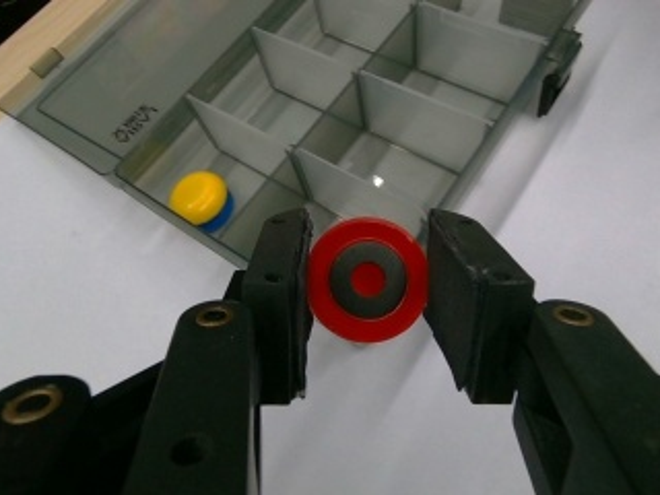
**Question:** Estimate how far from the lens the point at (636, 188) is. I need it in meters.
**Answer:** About 0.197 meters.

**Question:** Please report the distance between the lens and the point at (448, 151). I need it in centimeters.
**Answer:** About 20.4 centimeters.

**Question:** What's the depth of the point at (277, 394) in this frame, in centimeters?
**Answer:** About 8.0 centimeters.

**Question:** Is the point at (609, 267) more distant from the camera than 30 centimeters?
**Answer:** No.

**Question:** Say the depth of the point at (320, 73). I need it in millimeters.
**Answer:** About 216 millimeters.

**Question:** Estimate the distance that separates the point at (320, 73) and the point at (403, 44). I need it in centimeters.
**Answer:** About 4.3 centimeters.

